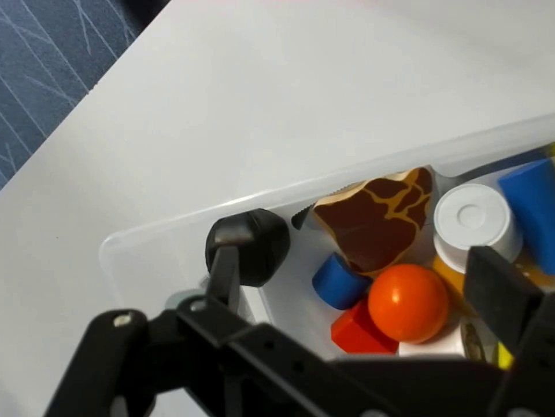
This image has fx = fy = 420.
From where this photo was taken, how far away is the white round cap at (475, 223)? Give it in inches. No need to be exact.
Around 9 inches.
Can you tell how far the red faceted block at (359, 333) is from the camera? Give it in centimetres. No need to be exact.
Somewhere near 29 centimetres.
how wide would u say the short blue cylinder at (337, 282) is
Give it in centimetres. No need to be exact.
Somewhere near 4 centimetres.
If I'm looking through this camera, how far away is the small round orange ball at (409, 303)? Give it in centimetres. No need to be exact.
Approximately 26 centimetres.
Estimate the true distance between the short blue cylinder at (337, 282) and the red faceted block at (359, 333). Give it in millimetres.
It's about 37 millimetres.
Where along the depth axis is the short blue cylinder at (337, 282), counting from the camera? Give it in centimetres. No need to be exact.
30 centimetres, roughly.
